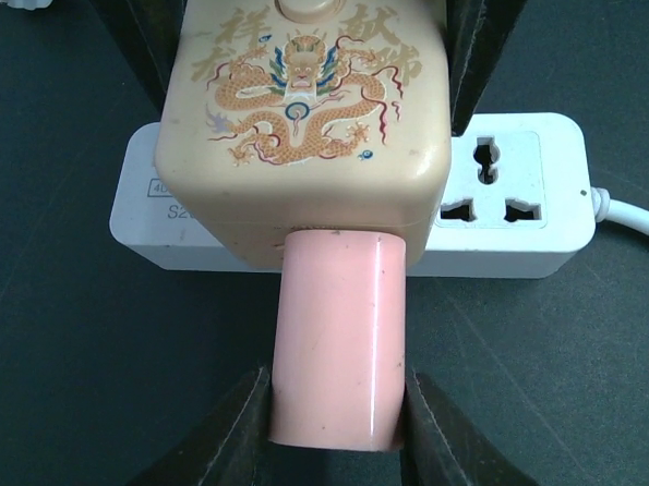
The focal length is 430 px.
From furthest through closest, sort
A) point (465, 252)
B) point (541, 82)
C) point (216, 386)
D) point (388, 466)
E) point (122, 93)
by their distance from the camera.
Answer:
point (122, 93) → point (541, 82) → point (216, 386) → point (465, 252) → point (388, 466)

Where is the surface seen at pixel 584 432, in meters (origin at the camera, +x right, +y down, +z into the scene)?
(0.083, 0.061, 0.133)

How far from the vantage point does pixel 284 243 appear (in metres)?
0.105

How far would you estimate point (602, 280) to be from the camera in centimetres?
14.7

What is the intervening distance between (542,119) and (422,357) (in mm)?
89

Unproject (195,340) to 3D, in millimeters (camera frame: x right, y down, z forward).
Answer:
(-48, 37, 162)

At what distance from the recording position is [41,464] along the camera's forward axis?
15.5 centimetres

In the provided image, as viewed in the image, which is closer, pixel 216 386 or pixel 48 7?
pixel 216 386

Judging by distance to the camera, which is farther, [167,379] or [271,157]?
[167,379]

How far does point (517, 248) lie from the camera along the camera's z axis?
127 mm

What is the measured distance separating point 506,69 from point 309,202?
14.6cm

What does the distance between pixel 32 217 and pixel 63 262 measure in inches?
1.16

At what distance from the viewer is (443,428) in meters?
0.067

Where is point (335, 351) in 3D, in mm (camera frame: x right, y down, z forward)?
(2, 21, 82)

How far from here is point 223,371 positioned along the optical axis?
0.156 metres

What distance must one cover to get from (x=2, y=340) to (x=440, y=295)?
174 mm

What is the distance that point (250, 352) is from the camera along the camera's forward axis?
157mm

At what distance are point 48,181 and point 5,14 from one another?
0.381 feet

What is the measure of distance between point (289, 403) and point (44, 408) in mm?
131

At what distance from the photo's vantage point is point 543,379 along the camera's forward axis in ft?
0.458

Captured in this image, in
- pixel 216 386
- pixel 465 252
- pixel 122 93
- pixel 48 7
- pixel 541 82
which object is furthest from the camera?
pixel 48 7

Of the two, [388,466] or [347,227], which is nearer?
[388,466]

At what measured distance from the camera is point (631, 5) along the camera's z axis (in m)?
0.183
